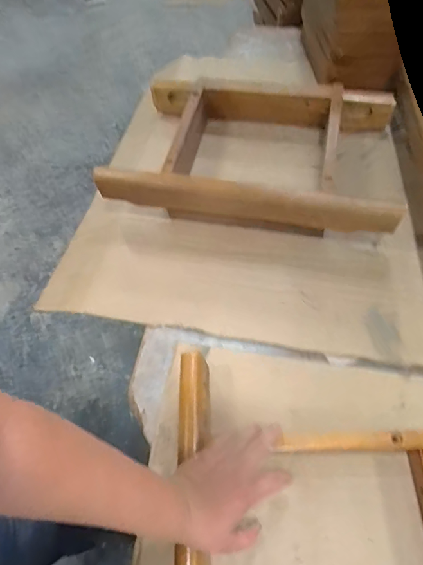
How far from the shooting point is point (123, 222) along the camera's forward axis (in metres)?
0.739

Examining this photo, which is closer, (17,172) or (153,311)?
(153,311)

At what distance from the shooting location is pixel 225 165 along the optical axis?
2.635 ft

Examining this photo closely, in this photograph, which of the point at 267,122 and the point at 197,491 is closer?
the point at 197,491

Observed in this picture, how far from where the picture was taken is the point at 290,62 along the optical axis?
1.007 m

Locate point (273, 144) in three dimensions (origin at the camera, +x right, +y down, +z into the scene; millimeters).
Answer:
(126, -280, 828)

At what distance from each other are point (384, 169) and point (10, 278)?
129.6 centimetres

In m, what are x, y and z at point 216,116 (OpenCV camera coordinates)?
(0.011, -0.342, 0.837)

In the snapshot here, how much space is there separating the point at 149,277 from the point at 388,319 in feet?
1.259

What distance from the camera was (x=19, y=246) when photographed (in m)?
1.604

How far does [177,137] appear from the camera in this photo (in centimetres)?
73.2

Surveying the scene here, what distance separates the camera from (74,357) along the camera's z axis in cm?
133.5

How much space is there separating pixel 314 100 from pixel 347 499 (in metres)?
0.667

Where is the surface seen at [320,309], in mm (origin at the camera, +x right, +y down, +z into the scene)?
(170, 42, 636)

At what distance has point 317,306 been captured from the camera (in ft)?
2.096

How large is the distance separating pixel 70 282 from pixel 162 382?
10.51 inches

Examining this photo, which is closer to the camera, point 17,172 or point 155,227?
point 155,227

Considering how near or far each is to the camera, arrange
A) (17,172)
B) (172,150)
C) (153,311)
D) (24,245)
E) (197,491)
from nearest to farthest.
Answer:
1. (197,491)
2. (153,311)
3. (172,150)
4. (24,245)
5. (17,172)

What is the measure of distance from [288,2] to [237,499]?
4.888ft

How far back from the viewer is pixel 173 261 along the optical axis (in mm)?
697

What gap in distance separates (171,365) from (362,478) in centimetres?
29.3

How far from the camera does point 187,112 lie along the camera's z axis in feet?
2.537

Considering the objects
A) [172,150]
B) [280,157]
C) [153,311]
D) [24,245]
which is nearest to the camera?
[153,311]
